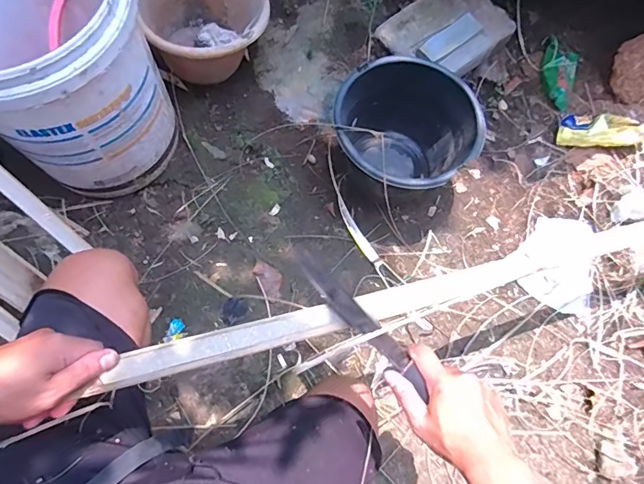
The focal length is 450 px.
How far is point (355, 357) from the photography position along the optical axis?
869 millimetres

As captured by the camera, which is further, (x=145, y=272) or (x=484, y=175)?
(x=484, y=175)

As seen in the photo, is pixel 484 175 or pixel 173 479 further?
pixel 484 175

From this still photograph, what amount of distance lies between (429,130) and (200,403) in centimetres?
72.3

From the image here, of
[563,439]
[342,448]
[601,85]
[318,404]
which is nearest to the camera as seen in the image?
[342,448]

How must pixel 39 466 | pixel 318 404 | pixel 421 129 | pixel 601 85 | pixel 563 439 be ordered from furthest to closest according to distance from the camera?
pixel 601 85
pixel 421 129
pixel 563 439
pixel 318 404
pixel 39 466

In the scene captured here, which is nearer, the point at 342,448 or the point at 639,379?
the point at 342,448

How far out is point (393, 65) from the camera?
2.860 ft

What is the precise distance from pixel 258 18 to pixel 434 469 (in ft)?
2.97

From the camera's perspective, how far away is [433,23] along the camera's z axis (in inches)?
41.02

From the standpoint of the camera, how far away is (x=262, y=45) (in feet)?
3.46

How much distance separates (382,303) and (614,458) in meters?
0.65

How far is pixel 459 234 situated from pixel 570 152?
0.34 metres

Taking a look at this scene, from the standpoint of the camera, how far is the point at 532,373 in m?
0.88

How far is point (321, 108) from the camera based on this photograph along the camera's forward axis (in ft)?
3.46

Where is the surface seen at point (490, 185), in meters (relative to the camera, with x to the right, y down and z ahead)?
(0.386, -0.128, 1.038)

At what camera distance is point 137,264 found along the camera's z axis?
88.3 centimetres

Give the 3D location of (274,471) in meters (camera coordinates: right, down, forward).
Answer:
(-0.061, 0.294, 0.581)

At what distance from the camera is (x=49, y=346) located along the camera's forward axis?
404 millimetres

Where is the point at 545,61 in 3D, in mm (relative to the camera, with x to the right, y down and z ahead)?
(544, -439, 1101)

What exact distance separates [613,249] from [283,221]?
71.0cm

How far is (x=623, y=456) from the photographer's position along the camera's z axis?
845mm

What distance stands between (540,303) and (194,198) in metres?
0.74
